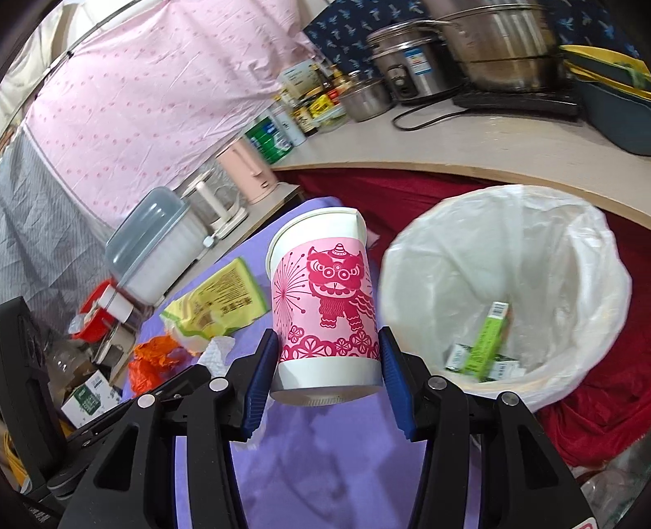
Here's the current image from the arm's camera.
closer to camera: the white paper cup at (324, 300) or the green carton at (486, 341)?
the white paper cup
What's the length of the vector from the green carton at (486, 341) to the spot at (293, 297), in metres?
0.323 metres
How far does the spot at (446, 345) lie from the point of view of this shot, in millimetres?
351 millimetres
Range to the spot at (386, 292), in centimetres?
24.7 centimetres
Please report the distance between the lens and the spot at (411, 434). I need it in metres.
0.060 metres
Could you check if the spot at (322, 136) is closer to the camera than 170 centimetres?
yes
